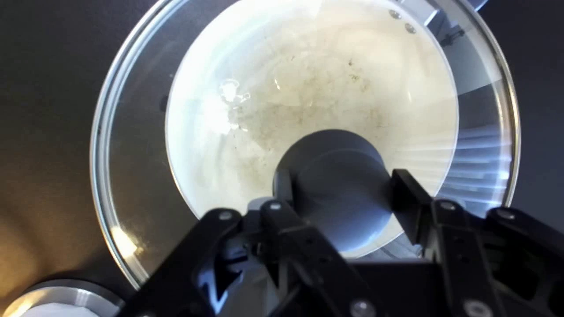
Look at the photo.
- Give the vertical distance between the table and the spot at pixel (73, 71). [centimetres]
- 0.0 centimetres
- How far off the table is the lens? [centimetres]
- 35.3 centimetres
